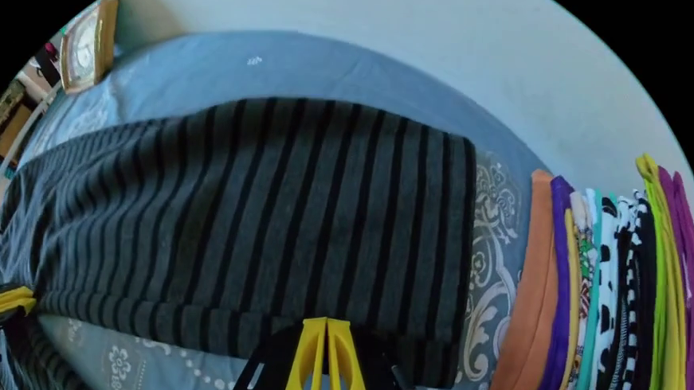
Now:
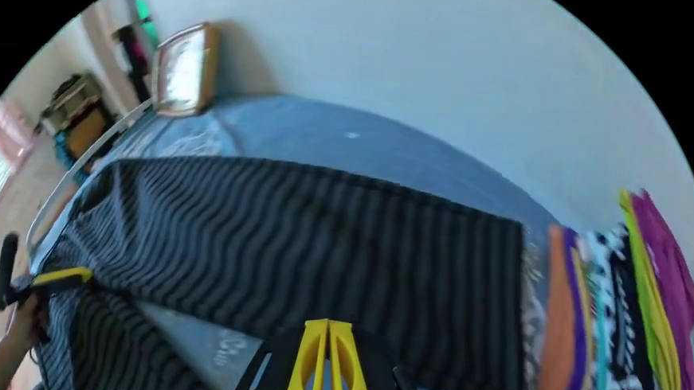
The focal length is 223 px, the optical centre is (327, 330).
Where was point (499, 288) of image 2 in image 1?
[447, 252]
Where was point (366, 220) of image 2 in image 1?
[247, 171]
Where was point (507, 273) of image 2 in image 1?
[463, 229]
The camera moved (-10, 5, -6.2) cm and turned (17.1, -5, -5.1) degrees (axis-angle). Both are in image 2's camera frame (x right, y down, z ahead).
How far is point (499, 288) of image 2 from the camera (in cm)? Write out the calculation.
Same point in image 1: (447, 252)
Lens distortion: too large to triangulate
Depth ≈ 24.5 cm
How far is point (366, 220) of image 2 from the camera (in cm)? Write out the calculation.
Same point in image 1: (247, 171)
Lens distortion: too large to triangulate
Depth ≈ 27.6 cm
